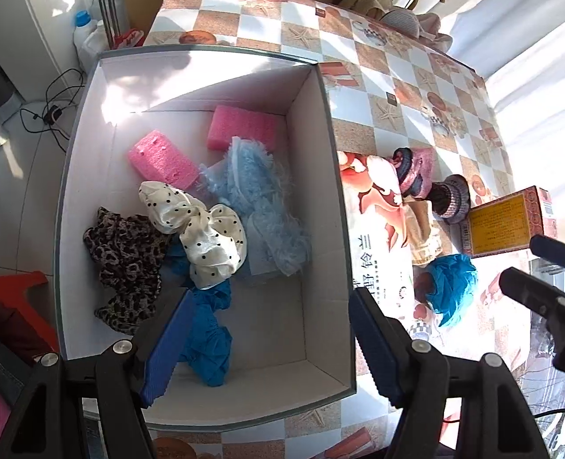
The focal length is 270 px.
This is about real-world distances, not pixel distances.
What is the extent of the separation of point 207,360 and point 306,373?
0.289 feet

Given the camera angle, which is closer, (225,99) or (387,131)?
(225,99)

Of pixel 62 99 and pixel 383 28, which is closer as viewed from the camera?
pixel 383 28

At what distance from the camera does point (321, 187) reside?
0.22 m

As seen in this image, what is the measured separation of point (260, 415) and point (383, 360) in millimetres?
125

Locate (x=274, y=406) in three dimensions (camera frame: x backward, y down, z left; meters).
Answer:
(-0.167, 0.127, 0.005)

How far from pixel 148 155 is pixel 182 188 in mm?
49

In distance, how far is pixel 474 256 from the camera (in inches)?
13.20

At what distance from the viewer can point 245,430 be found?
0.22m

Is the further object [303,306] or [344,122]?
[344,122]

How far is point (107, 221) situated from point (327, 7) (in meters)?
0.50

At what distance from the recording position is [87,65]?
0.65m

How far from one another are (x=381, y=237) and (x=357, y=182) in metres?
0.05

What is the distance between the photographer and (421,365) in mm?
66

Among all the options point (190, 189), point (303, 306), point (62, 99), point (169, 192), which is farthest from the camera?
point (62, 99)

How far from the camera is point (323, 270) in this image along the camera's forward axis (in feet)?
0.74

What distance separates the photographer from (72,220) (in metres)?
0.15

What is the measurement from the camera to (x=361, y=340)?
0.324 ft

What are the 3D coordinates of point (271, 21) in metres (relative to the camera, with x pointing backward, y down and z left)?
(-0.337, -0.326, 0.014)

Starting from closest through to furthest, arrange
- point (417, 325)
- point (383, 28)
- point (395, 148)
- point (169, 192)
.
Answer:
point (169, 192) → point (417, 325) → point (395, 148) → point (383, 28)

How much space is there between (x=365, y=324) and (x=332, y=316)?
0.12 m

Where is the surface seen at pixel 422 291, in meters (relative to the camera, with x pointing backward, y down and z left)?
(-0.321, 0.083, -0.186)

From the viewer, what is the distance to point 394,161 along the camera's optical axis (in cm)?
32.6
